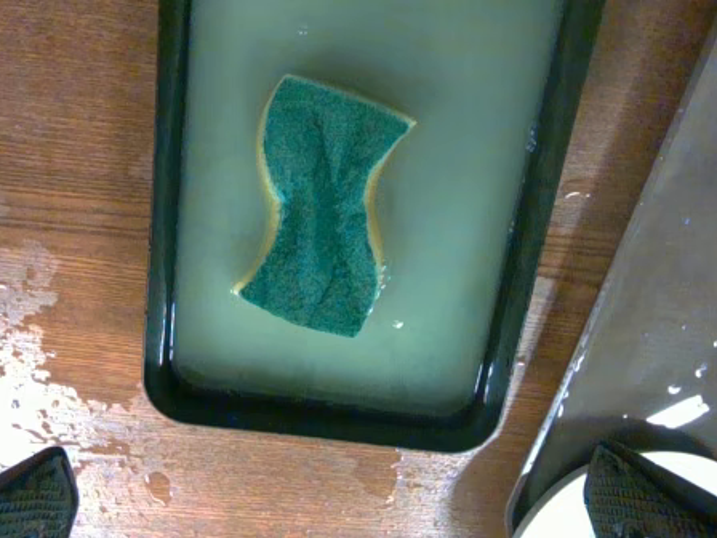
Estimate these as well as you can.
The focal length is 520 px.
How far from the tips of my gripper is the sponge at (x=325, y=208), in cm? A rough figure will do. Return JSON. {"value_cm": 18}
